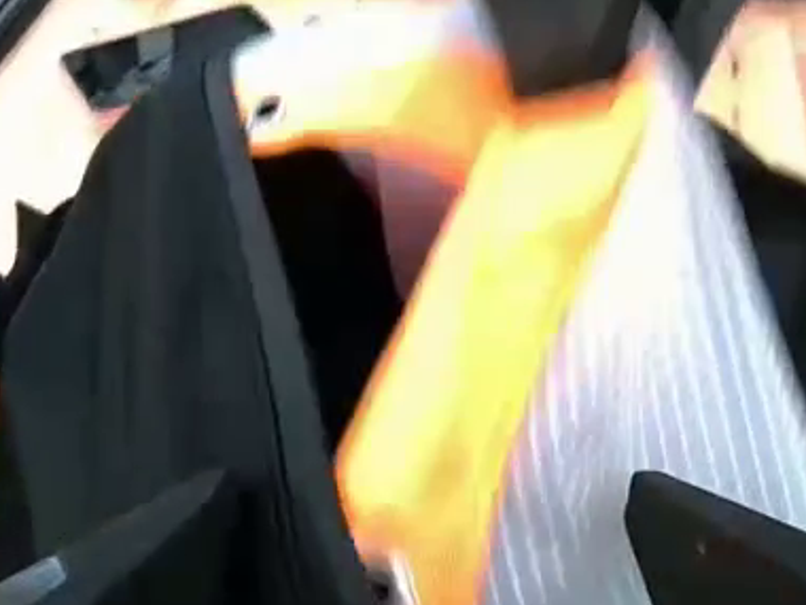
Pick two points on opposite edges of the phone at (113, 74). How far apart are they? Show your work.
Actual span: about 6.8 cm
Edge pixels: (77, 84), (171, 59)
Span in the image = sqrt((171 - 77)^2 + (84 - 59)^2) = 97 px
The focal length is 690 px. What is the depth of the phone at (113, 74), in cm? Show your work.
Depth = focal length * actual span / span in the image = 690 * 6.8 / 97 = 48.4 cm
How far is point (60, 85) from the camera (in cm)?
51.5
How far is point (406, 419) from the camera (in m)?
0.11
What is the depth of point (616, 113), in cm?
12.6
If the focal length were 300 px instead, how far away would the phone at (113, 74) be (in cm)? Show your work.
Depth = focal length * actual span / span in the image = 300 * 6.8 / 97 = 21.0 cm
